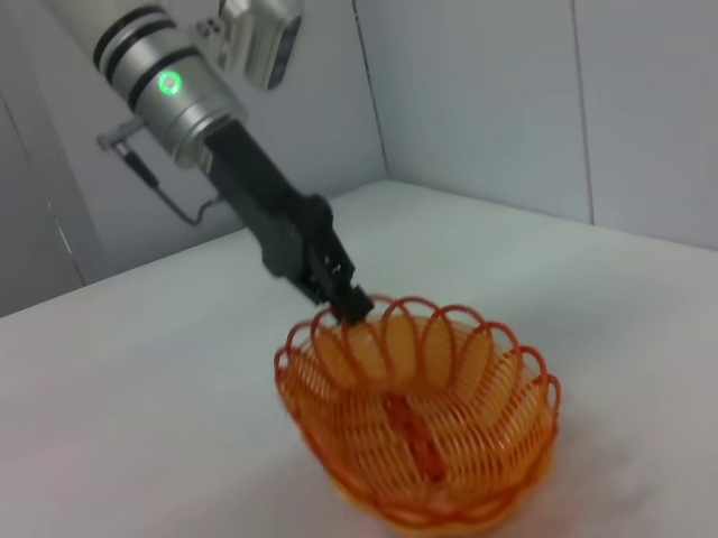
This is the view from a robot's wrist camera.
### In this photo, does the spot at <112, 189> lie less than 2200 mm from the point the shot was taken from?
yes

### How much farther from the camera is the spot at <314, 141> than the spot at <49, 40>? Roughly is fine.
~192 mm

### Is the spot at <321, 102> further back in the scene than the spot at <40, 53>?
yes

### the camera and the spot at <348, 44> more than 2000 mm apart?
no

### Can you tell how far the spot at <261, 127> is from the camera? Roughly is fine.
~1096 mm

